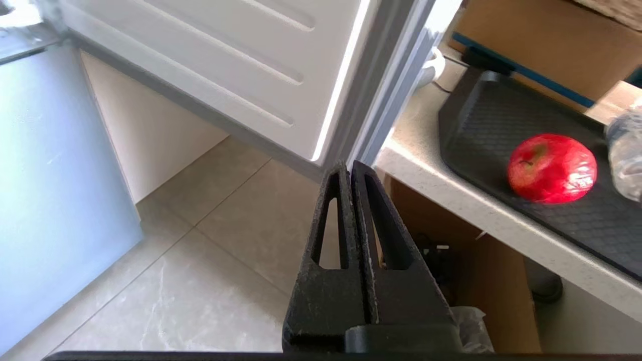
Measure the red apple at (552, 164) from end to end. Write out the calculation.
Real size ~ 7.6 cm
Opposite edges: (552, 134), (552, 203)
Size in the image = 203 - 134 = 69 px
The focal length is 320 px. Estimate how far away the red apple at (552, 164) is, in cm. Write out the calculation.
Depth = focal length * real size / size in the image = 320 * 7.6 / 69 = 35.2 cm
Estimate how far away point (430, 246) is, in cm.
118.2
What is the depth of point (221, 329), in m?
0.97
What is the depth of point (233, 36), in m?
0.29
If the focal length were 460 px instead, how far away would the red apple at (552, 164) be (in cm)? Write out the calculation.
Depth = focal length * real size / size in the image = 460 * 7.6 / 69 = 50.7 cm
